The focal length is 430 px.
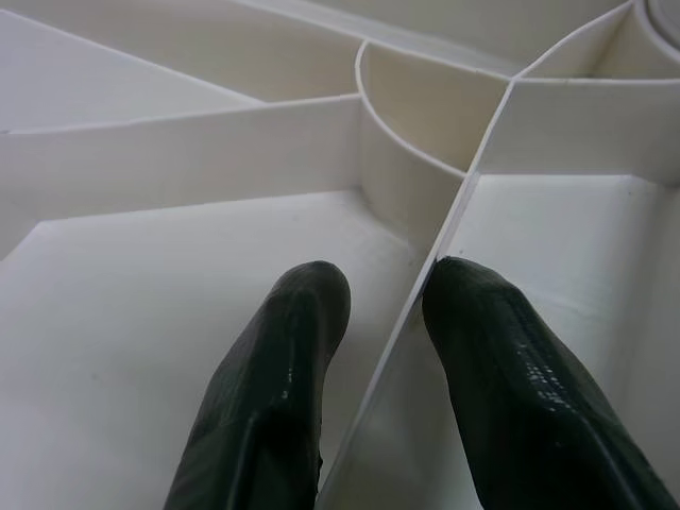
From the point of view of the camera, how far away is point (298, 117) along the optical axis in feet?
0.391

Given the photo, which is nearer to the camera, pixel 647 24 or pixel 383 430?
pixel 383 430

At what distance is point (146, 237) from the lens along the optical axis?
0.152m

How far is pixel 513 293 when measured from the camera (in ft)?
0.255

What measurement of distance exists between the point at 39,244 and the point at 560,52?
7.12 inches

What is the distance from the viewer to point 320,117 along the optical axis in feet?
0.391

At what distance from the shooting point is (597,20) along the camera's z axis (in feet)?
0.383

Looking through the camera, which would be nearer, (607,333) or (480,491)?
(480,491)

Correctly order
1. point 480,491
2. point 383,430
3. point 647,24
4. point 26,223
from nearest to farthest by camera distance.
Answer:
point 480,491 → point 383,430 → point 647,24 → point 26,223

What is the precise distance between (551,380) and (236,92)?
146 millimetres

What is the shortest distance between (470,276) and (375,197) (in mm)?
51

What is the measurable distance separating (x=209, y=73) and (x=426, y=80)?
0.093 m

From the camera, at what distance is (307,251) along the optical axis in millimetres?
134

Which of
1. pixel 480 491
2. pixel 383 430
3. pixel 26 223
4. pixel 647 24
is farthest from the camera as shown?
pixel 26 223

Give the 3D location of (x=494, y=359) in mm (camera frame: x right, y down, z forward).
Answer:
(22, 16, 63)

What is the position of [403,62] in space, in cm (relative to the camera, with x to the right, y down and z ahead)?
(1.6, -5.2, 11.7)

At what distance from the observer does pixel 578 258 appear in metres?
0.112

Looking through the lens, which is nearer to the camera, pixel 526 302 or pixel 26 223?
pixel 526 302

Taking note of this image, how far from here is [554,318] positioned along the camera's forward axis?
0.344 ft

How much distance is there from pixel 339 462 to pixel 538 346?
0.149ft

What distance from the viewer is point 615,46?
0.122 m

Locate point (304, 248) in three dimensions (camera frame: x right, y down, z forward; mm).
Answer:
(-13, -2, 136)

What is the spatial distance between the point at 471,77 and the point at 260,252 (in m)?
0.079
